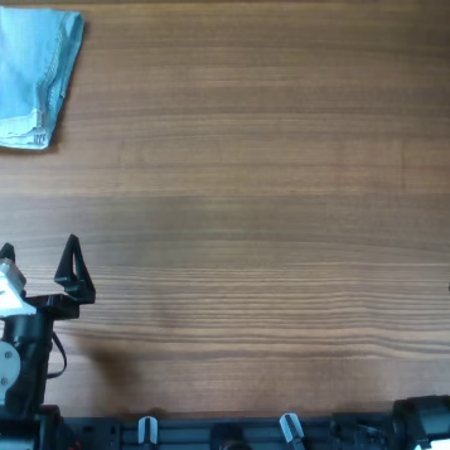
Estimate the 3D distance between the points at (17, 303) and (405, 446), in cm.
50.6
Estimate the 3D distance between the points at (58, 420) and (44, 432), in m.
0.066
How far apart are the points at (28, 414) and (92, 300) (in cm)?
15.8
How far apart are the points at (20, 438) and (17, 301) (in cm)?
15.7
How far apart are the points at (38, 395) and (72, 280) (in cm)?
13.6
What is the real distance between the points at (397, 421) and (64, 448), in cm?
41.4
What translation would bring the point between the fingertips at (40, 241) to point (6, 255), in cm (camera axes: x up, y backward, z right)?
-1.9, -0.9, -4.8
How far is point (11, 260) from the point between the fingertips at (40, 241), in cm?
5.2
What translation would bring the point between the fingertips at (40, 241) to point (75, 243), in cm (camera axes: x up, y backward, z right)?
-0.3, 2.0, 4.9
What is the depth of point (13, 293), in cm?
69.4
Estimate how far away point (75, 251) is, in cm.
73.7
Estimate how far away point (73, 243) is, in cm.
73.1
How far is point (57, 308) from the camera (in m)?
0.688
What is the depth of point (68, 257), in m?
0.705
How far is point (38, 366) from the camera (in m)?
0.672
